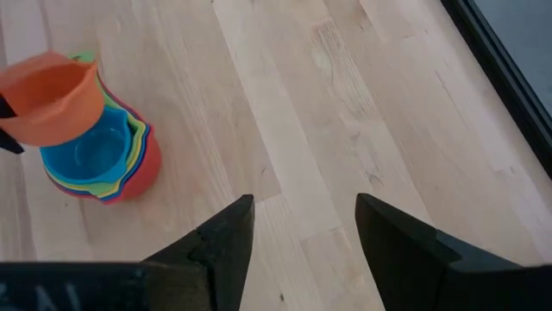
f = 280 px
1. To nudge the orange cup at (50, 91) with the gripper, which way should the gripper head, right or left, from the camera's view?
left
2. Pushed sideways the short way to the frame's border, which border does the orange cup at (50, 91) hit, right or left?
left
